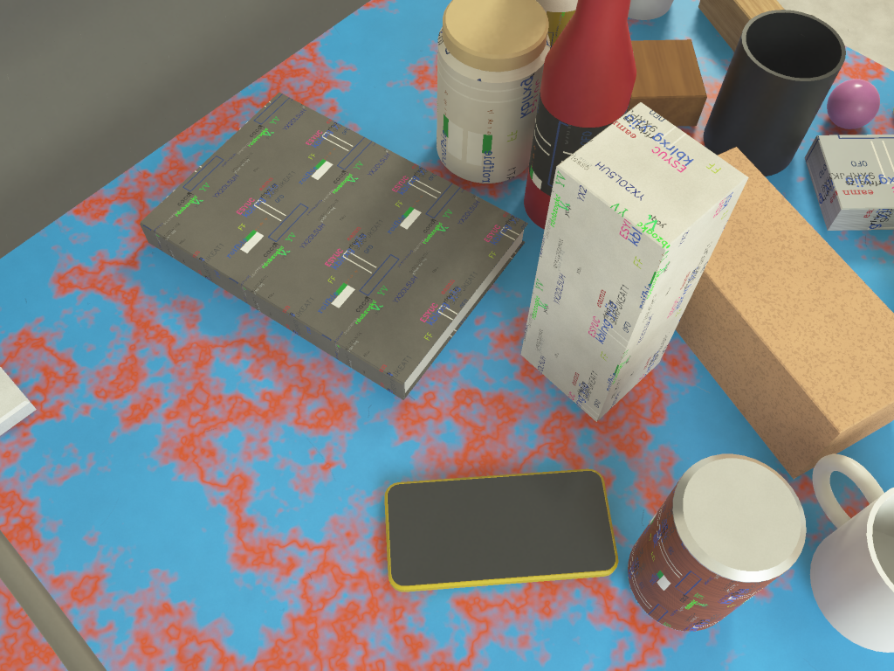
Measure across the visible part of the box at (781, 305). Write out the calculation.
Real size ≈ 11.2 cm
Edges: (705, 366), (841, 258)
Apparent size = √((841 − 705)² + (366 − 258)²) = 174 px
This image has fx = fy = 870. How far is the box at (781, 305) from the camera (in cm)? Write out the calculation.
Distance = focal length × real size ÷ apparent size = 870 × 11.2 ÷ 174 = 56.0 cm
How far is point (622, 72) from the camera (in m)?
0.539
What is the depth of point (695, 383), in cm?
60.2
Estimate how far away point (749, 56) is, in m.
0.620
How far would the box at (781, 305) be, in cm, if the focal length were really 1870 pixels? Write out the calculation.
Distance = focal length × real size ÷ apparent size = 1870 × 11.2 ÷ 174 = 120.4 cm
